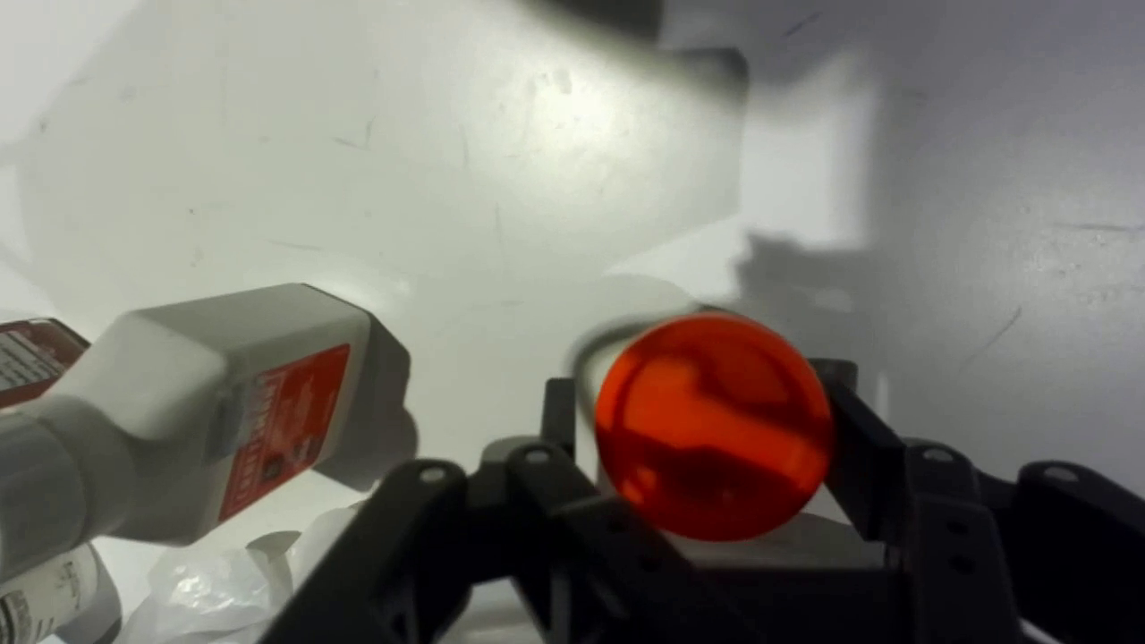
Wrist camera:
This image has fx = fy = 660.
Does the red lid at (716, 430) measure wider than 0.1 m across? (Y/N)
N
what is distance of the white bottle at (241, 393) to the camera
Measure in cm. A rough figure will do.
Seen from the camera, the white bottle at (241, 393) lies at a depth of 16 cm.
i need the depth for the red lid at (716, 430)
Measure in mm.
The z-distance from the camera to the red lid at (716, 430) is 144 mm.
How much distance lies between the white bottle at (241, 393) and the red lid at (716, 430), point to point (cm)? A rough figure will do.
Measured in 3D, the distance from the white bottle at (241, 393) to the red lid at (716, 430) is 11 cm.
